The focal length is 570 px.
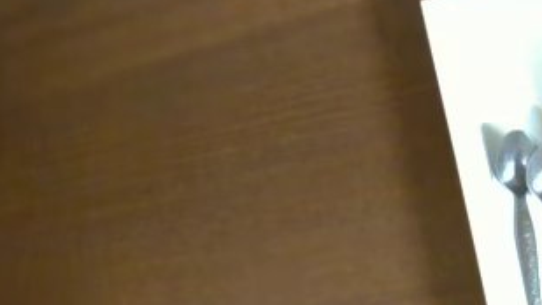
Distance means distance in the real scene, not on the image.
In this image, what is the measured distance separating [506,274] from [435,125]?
11.8 centimetres

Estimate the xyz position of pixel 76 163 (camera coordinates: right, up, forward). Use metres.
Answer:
(-0.179, -0.011, 0.514)

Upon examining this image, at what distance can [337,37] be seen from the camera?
471 mm

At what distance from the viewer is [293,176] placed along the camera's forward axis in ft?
1.501

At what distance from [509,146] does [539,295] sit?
106mm

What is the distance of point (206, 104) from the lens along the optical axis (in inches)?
19.30

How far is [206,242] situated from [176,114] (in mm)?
115

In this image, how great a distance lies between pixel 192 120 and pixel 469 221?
236 mm

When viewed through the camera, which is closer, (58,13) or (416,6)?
(416,6)

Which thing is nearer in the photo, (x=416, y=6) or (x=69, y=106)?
(x=416, y=6)

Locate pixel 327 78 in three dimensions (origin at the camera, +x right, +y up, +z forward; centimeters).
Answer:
(4.4, 5.8, 46.7)

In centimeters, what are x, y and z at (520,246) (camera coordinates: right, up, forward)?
(17.3, -6.6, 40.3)

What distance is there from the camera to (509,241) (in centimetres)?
40.5

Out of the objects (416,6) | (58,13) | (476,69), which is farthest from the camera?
(58,13)

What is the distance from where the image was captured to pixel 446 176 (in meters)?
0.427

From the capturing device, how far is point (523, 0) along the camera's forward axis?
15.42 inches

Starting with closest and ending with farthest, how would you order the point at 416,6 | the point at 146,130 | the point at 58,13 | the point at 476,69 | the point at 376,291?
the point at 476,69 → the point at 376,291 → the point at 416,6 → the point at 146,130 → the point at 58,13

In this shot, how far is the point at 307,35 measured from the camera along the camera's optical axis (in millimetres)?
478

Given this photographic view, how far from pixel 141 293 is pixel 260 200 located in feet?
0.428

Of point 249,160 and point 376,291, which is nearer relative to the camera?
point 376,291

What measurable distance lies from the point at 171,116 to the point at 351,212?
177 millimetres

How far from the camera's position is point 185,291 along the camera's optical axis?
0.461m

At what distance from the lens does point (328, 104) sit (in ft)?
1.516
